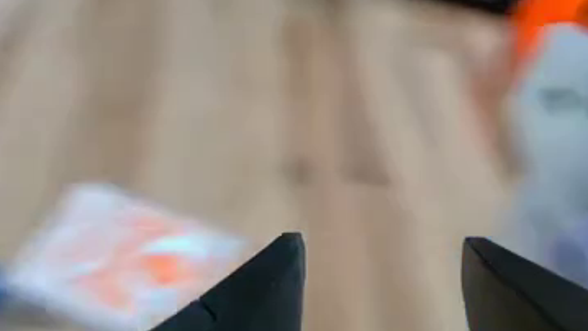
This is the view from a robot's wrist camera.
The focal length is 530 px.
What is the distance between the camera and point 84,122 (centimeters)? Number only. 33.9
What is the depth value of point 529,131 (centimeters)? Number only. 43.1
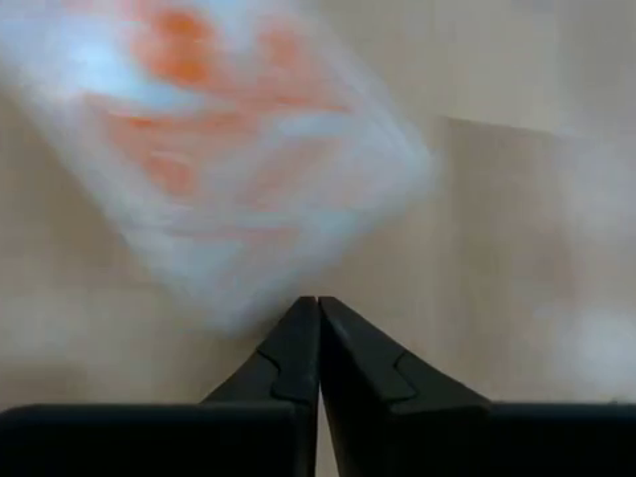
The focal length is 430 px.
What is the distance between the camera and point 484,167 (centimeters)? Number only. 12.8
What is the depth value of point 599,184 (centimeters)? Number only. 13.8
